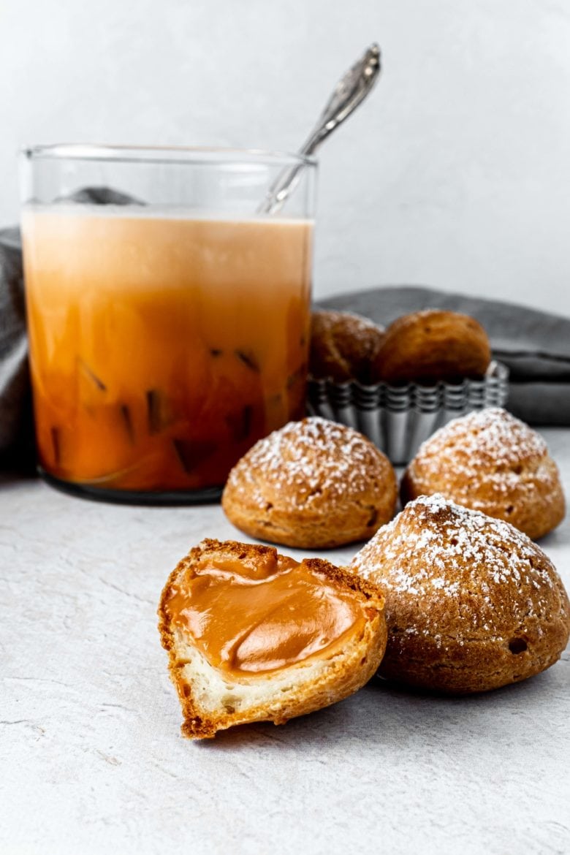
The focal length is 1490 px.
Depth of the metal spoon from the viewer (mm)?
Around 445 millimeters

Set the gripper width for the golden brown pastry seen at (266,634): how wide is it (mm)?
Around 45 millimeters

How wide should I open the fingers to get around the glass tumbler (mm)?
Around 78 millimeters

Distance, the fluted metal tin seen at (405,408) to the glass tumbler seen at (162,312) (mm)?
Around 87 millimeters

